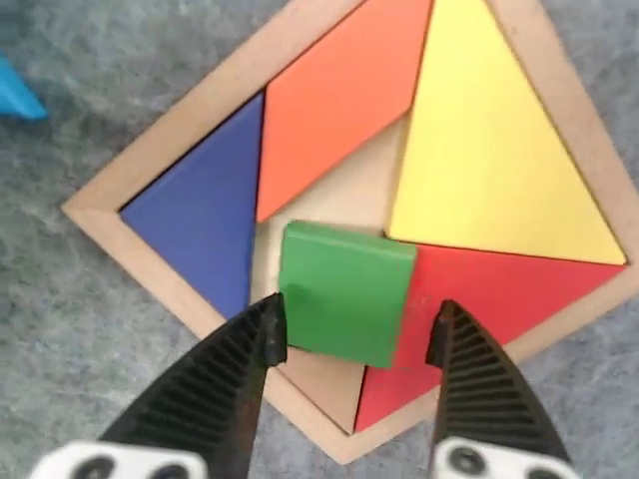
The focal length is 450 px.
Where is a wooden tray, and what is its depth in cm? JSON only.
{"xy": [151, 161], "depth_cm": 11.3}
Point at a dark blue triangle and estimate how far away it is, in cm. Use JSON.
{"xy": [201, 210], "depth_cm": 11.9}
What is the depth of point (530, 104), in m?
0.113
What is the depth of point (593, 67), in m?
0.120
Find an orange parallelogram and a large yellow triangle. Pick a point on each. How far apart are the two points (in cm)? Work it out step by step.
Orange parallelogram: at (339, 100), depth: about 11.0 cm
Large yellow triangle: at (489, 150), depth: about 11.7 cm
Gap across the image: about 4.0 cm
Depth gap = 11.7 - 11.0 = 0.7 cm
Total distance = sqrt(gap across the image^2 + depth gap^2) = sqrt(4.0^2 + 0.7^2) = 4.1 cm
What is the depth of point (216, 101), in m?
0.109
